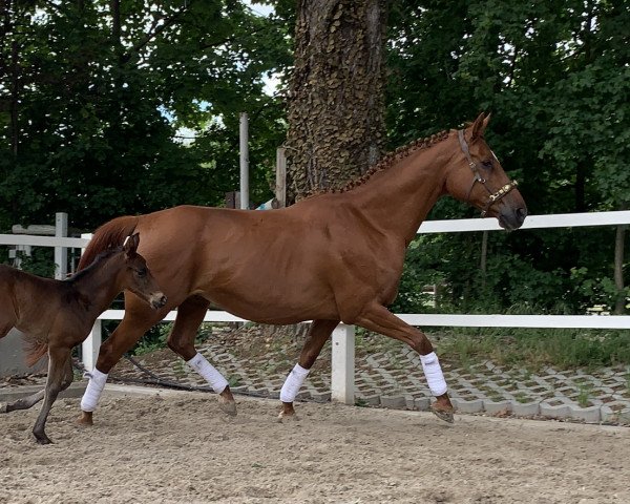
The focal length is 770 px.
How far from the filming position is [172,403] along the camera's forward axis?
6.42m

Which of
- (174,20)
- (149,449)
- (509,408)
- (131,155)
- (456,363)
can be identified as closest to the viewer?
(149,449)

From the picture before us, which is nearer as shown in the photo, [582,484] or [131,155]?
[582,484]

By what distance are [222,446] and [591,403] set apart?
3.10m

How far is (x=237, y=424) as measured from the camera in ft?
18.6

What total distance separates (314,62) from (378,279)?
12.8ft

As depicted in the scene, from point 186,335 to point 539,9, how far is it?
7.87 metres

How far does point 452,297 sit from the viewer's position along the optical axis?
1191 cm

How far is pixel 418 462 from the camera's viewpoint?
4.41 meters

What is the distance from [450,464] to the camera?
14.3ft

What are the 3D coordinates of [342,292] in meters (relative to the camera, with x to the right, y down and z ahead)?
(0.20, 0.29, 5.52)

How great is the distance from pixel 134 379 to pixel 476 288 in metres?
5.85

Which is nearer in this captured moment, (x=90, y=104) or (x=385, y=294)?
(x=385, y=294)

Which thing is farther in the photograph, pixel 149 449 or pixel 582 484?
pixel 149 449

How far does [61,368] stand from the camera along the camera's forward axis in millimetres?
4996

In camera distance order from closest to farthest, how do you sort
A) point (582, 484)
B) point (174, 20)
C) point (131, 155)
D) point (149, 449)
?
1. point (582, 484)
2. point (149, 449)
3. point (131, 155)
4. point (174, 20)

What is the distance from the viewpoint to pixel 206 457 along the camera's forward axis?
4.55 metres

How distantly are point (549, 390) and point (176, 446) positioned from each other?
351 centimetres

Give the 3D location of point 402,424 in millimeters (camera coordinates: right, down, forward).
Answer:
(652, 1285, 5730)

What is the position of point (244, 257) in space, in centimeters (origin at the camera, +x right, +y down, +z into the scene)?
(-51, 4, 552)

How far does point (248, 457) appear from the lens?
14.9 ft

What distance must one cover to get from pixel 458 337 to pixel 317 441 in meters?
3.82

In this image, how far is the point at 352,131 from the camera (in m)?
8.62
